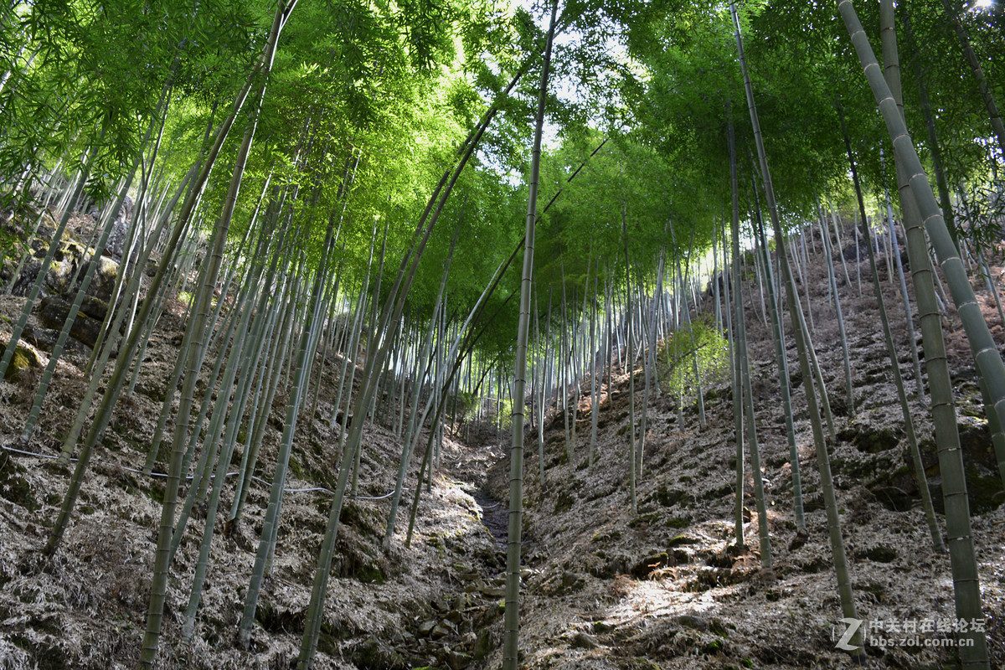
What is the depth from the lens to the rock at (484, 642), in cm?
386.9
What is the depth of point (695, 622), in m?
3.180
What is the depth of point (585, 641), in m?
3.314
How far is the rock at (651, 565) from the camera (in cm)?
464.8
